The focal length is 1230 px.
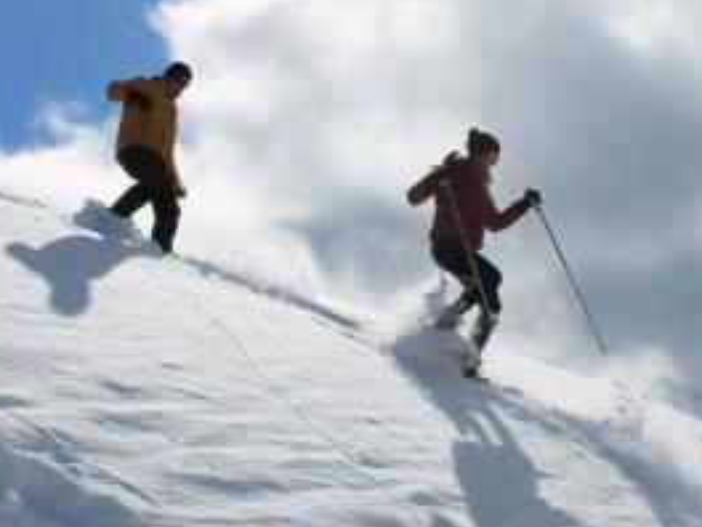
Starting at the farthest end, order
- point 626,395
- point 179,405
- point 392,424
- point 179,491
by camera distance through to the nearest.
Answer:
point 626,395 > point 392,424 > point 179,405 > point 179,491

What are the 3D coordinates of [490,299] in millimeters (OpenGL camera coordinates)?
(1530, -389, -13444)

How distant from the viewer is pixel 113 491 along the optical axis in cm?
642

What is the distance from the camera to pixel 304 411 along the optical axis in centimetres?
898

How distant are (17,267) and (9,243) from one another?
1.07 m

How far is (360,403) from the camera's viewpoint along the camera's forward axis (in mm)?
9880

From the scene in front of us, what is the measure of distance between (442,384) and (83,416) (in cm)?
536

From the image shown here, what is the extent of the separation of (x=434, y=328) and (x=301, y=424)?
184 inches

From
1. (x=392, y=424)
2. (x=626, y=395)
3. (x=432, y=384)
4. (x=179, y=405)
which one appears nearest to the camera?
(x=179, y=405)

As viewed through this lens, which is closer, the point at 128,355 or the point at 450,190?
the point at 128,355

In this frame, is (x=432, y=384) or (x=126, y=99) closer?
(x=432, y=384)

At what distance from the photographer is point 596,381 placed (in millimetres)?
15704

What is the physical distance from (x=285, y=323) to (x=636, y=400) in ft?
14.7

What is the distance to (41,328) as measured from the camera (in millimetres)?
8632

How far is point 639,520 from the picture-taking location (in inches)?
369

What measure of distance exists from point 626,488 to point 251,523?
444 centimetres

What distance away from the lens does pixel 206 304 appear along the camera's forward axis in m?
11.7

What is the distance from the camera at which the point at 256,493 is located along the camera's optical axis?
23.4 ft

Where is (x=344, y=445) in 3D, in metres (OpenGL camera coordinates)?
(-0.03, -1.23, -8.56)

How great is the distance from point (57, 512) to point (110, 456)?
76 cm

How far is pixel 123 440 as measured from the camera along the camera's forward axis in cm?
714

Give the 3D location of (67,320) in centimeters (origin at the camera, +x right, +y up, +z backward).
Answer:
(-203, -40, -912)

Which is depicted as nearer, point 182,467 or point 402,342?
point 182,467
